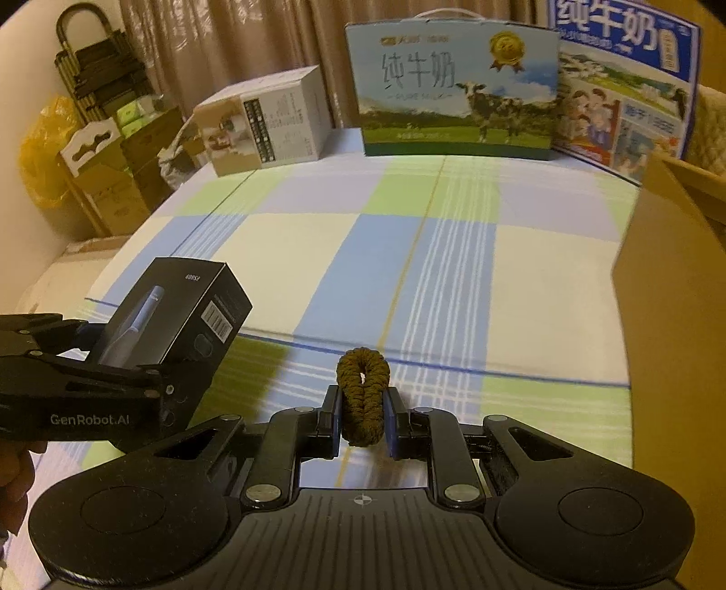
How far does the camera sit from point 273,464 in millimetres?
67

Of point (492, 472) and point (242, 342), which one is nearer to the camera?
point (492, 472)

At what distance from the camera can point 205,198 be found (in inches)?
17.97

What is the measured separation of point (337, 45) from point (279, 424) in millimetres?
1429

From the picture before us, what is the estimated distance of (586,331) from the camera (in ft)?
0.728

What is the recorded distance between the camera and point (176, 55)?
110.0 centimetres

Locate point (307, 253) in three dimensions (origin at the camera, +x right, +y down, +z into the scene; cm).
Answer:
(-5.5, -6.1, 32.8)

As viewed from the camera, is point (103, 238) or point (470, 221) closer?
point (470, 221)

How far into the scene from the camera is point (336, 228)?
34.9 centimetres

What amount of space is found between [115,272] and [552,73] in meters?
0.638

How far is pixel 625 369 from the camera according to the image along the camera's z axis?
0.194 m

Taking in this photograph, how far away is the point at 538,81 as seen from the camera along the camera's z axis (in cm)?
31.6

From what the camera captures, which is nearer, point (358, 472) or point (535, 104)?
point (358, 472)

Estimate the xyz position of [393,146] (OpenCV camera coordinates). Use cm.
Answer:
(4.3, -23.6, 43.6)

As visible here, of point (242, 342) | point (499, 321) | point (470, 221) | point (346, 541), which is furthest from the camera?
point (470, 221)

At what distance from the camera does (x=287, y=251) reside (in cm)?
33.4

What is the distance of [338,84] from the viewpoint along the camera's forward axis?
1.138 metres

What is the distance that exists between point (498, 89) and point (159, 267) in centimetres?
42.7

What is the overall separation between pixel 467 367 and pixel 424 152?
33.9cm

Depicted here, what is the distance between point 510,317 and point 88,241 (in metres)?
1.557

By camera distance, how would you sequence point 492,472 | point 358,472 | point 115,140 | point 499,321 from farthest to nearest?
1. point 115,140
2. point 499,321
3. point 358,472
4. point 492,472

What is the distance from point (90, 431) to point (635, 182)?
60.4 centimetres

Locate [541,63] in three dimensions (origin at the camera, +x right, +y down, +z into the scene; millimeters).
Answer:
(223, -315, 294)
